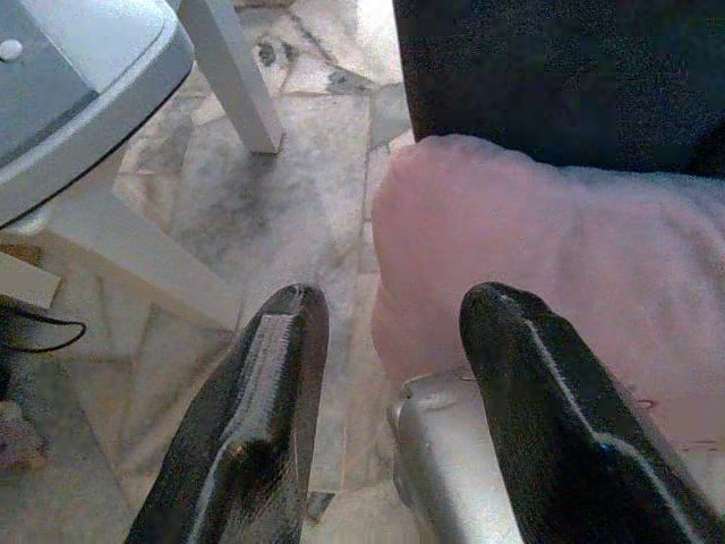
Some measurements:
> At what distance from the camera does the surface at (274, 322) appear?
7.5 cm from the camera.
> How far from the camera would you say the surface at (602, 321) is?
Depth: 32.7 cm.
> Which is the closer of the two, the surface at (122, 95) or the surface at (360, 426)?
The surface at (122, 95) is nearer the lens.
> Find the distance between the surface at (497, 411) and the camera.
Depth: 8.7 cm.
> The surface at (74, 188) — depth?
The surface at (74, 188) sits about 29.9 cm away.
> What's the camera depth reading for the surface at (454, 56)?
28.0 cm, roughly.
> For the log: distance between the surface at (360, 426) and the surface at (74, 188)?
Just about 42.0 cm.
